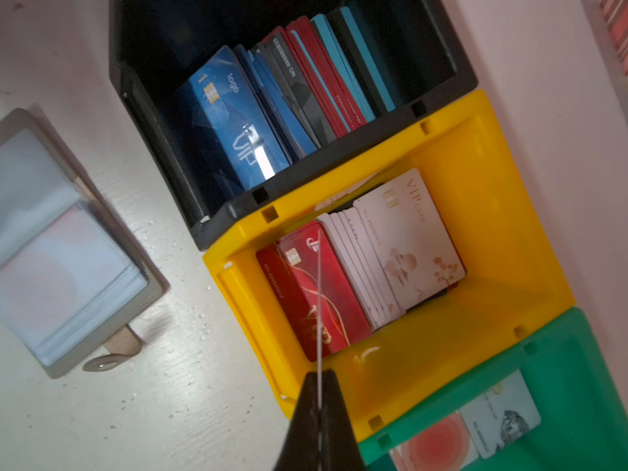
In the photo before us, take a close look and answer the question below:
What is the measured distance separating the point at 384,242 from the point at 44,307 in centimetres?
25.0

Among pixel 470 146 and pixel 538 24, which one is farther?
pixel 538 24

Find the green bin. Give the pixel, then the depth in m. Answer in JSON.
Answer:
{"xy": [570, 367], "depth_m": 0.141}

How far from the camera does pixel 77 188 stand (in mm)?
201

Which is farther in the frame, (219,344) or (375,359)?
(219,344)

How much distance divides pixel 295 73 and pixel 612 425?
0.895 ft

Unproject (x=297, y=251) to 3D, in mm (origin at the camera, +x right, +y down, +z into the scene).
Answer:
(-12, 11, 193)

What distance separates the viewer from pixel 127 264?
7.78 inches

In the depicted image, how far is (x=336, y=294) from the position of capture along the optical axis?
19.3cm

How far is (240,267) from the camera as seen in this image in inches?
6.52

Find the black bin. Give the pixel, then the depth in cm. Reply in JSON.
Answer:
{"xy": [154, 122], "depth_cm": 16.2}

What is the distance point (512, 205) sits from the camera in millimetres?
136

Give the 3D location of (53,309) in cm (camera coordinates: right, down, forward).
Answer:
(-18.8, 5.0, 19.7)

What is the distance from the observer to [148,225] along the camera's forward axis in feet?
0.677

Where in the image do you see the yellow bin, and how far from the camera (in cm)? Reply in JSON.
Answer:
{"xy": [489, 163], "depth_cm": 13.5}

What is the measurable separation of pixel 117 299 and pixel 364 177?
0.195 metres

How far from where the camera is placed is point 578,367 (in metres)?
0.138

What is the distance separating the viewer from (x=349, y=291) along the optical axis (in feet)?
0.631

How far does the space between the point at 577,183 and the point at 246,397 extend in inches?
12.58

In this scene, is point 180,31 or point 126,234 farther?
point 126,234
